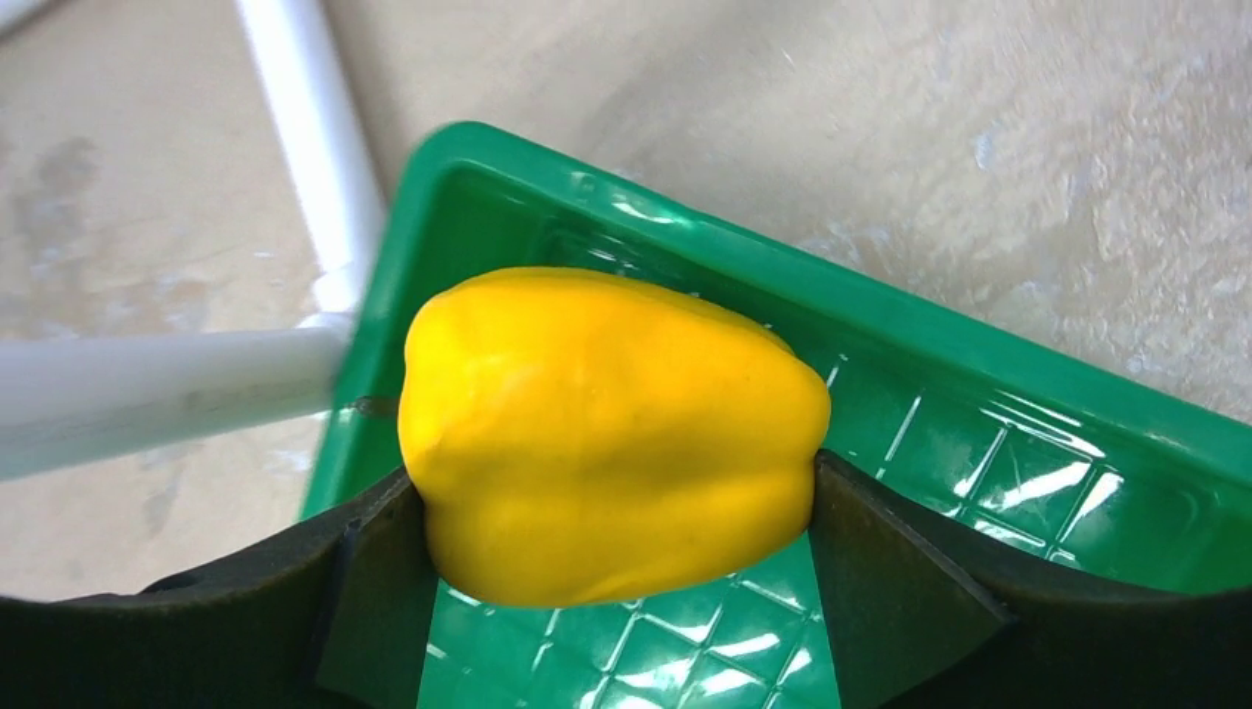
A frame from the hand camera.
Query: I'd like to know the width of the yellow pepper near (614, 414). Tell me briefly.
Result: Maybe 8.1 cm.
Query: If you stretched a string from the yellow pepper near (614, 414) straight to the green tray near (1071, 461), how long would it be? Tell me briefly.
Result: The distance is about 15.1 cm.
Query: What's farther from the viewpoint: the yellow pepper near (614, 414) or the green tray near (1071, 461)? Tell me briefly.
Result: The green tray.
